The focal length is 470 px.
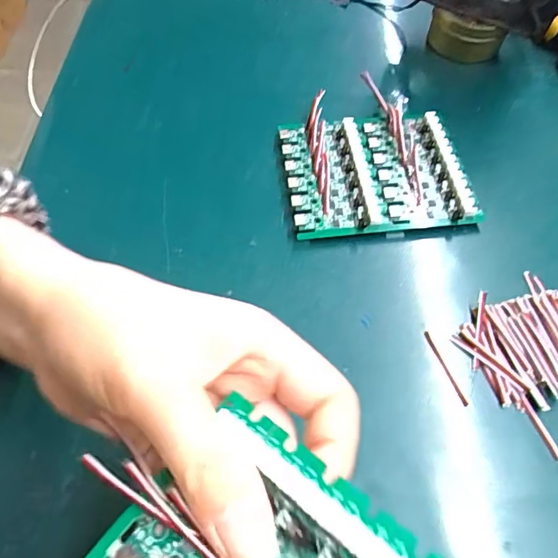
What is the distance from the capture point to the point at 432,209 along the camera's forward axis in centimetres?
31.5

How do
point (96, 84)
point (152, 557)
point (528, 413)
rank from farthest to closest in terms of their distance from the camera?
point (96, 84)
point (528, 413)
point (152, 557)

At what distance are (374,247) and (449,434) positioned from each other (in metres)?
0.124

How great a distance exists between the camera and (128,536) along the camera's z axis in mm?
150

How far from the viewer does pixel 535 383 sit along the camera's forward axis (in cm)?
25.5

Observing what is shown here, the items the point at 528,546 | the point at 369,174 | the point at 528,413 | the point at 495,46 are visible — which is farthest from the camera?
the point at 495,46

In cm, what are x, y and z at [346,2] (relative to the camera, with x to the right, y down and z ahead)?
(6.4, -25.9, 44.6)

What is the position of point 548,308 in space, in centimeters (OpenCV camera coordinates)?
(15.3, 1.7, 26.9)

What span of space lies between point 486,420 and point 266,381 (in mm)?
146

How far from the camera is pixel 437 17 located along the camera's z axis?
1.282 ft

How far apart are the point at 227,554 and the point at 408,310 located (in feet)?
0.622

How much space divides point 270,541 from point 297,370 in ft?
0.188

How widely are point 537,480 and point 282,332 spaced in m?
0.164

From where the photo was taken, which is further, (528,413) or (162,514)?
(528,413)

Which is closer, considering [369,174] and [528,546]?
[528,546]

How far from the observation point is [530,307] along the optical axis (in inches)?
10.73

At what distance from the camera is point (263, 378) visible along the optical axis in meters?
0.172

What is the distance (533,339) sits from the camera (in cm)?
26.3

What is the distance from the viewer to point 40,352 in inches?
6.69

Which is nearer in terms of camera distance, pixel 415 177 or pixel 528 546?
pixel 528 546

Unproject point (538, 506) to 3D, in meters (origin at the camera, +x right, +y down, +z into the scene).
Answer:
(0.128, 0.111, 0.233)

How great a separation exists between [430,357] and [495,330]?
0.042 meters

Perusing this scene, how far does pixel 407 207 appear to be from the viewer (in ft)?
1.032
